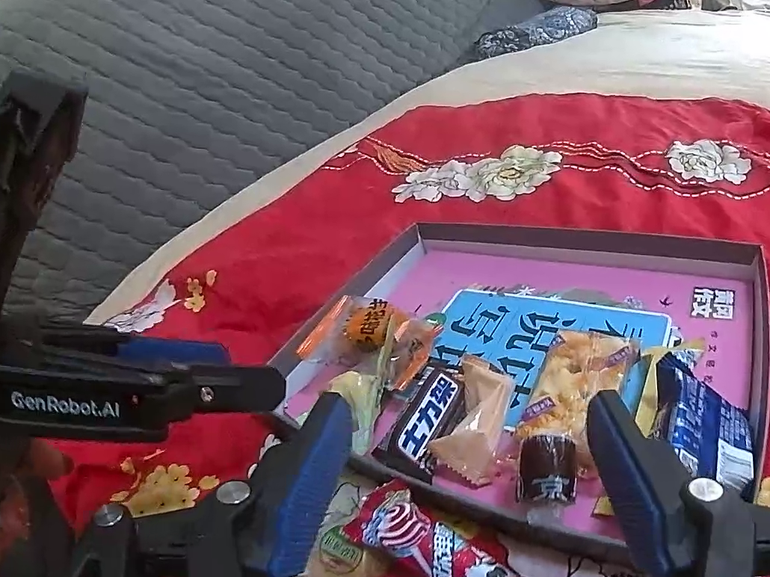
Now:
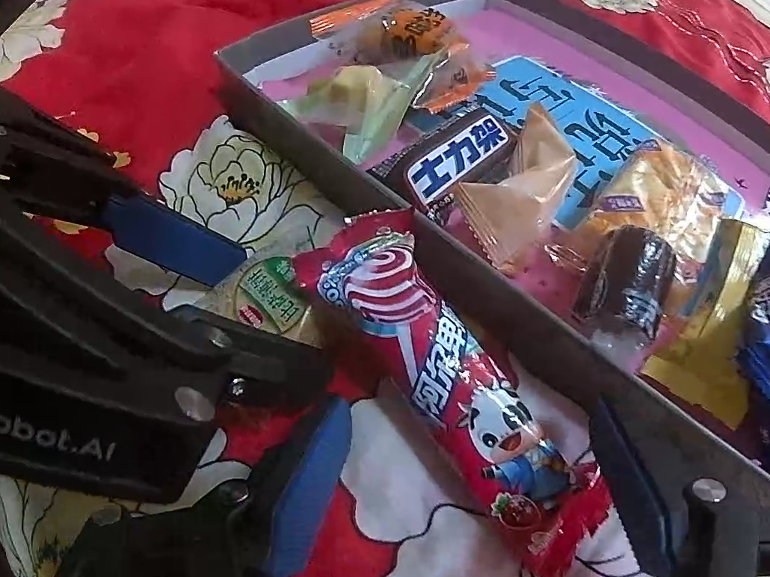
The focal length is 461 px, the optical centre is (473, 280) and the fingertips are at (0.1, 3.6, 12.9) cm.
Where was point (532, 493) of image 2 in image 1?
out of view
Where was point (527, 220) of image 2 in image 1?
[480, 448]
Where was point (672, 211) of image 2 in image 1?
[580, 391]
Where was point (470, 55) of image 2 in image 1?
[417, 323]
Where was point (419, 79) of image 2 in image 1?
[384, 368]
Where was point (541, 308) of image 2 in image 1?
[491, 509]
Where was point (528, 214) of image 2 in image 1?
[479, 444]
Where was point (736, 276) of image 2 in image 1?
[643, 415]
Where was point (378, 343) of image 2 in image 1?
[406, 560]
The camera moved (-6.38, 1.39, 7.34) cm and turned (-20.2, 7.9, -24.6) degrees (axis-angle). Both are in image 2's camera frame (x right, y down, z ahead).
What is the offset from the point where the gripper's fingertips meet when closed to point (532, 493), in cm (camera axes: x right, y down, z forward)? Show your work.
Match in image 1: out of view, so can't triangulate
Estimated depth ≈ 11.1 cm
Right of the camera ≈ 1.6 cm
Down from the camera ≈ 5.6 cm
Offset = (right, down, depth) - fingertips = (1.6, 5.6, 11.1) - (0.1, 3.6, 12.9) = (1.5, 2.0, -1.8) cm
Between the fingers? maybe
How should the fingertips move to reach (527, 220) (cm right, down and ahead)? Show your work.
Match in image 1: (480, 448)
Lens distortion: small
Corrected for the turn = (480, 448) rotated by (20.2, -7.9, 24.6) degrees = (385, 259)
Disparity in x = 385 - 527 = -142 px
Pixels from centre = 385 - 473 = -88 px
Depth = (focal length * move right - pixels from centre * move ahead) / disparity = (461 * (-6.38) - (-88) * 7.34) / (-142) = (-2941.18 - (-645.92)) / (-142) = -2295.26 / (-142) = 16.2 cm
Right of the camera = (x - centre x) * depth / focal length = (527 - 473) * 16.2 / 461 = 1.9 cm
Down from the camera = (y - centre y) * depth / focal length = (220 - 280) * 16.2 / 461 = -2.1 cm
Offset = (right, down, depth) - fingertips = (1.9, -2.1, 16.2) - (0.1, 3.6, 12.9) = (1.8, -5.7, 3.3) cm
Between the fingers? no
